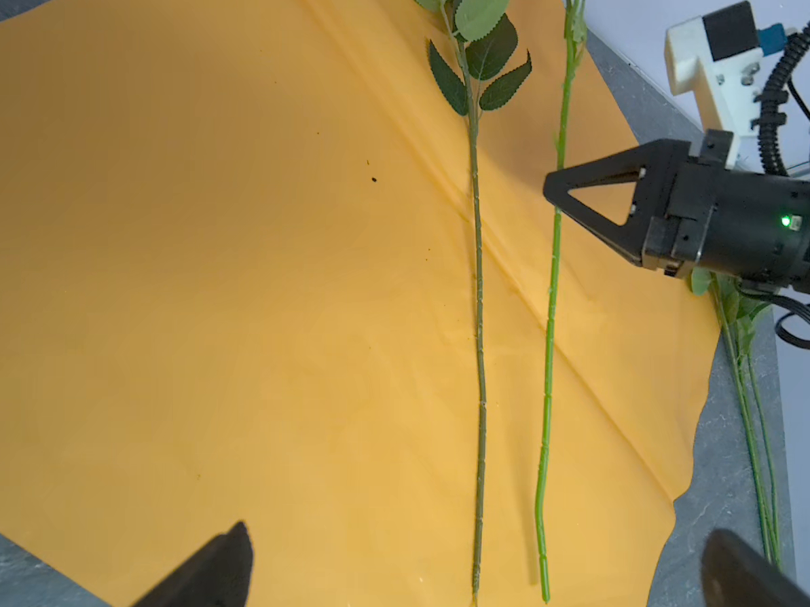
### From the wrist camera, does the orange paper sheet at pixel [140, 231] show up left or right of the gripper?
Left.

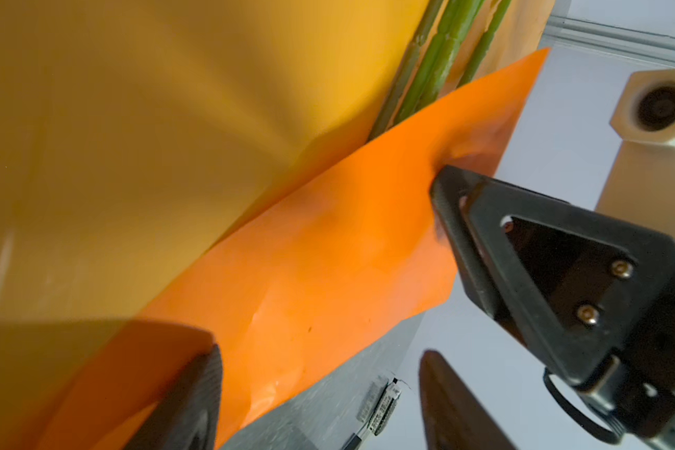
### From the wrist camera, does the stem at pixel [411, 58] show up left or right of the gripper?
Right.

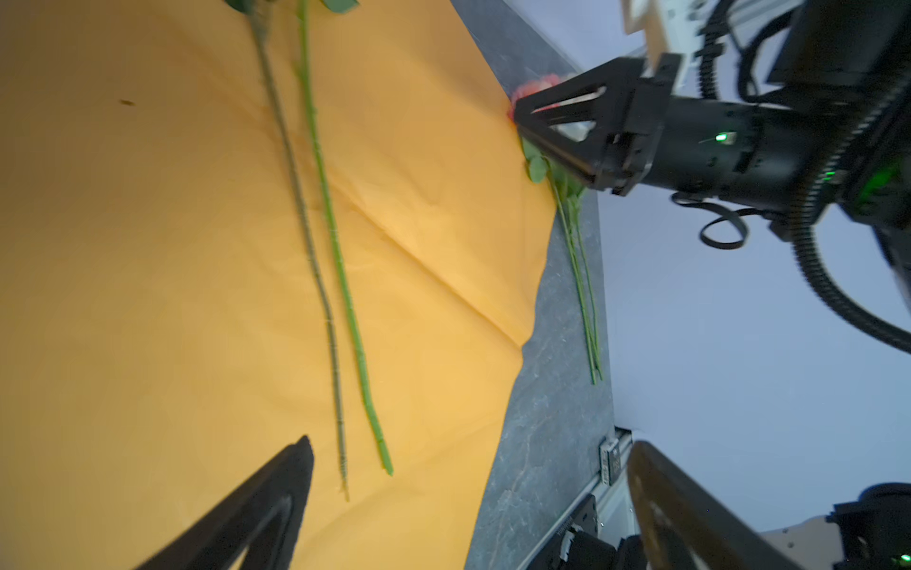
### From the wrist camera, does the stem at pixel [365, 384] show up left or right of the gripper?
Left.

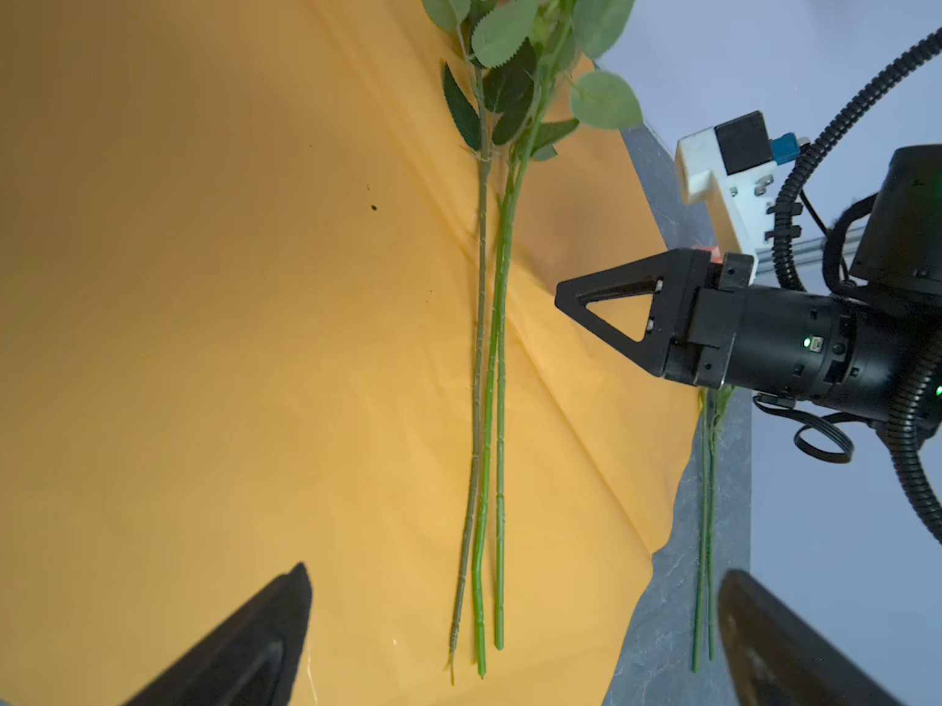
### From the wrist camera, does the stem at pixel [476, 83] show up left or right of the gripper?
Left.

